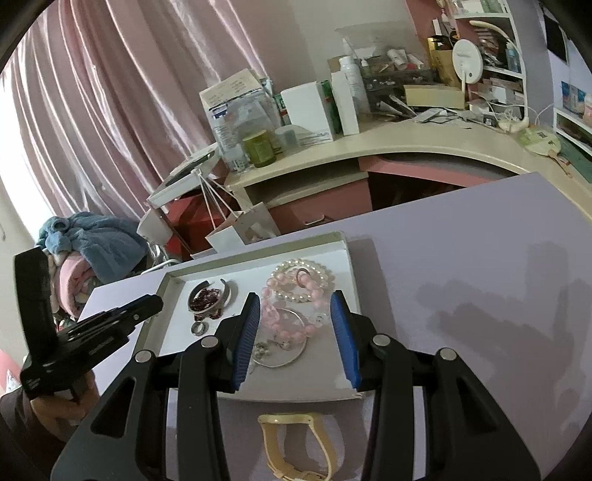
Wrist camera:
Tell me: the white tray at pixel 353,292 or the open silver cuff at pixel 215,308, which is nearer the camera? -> the white tray
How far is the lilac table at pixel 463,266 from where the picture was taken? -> approximately 20.1cm
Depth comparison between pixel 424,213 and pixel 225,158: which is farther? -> pixel 225,158
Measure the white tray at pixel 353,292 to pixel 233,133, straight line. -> approximately 56.3cm
